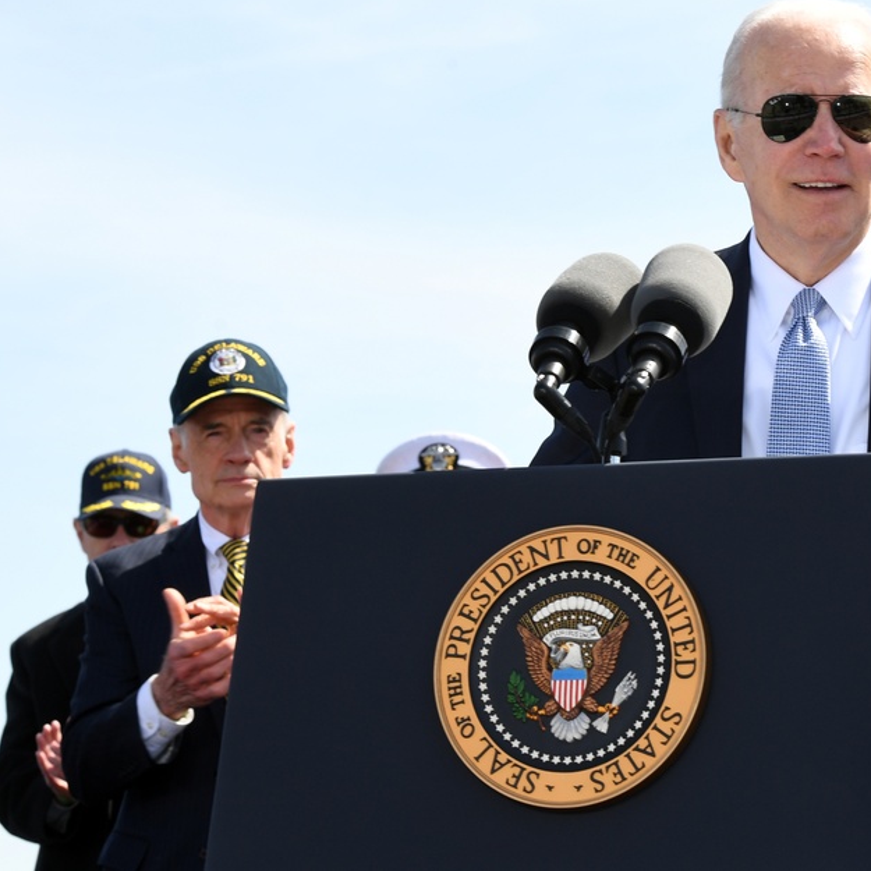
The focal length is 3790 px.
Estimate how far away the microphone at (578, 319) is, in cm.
487.9
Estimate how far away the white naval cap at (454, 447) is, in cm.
1089.8
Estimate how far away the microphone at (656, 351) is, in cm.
469.5
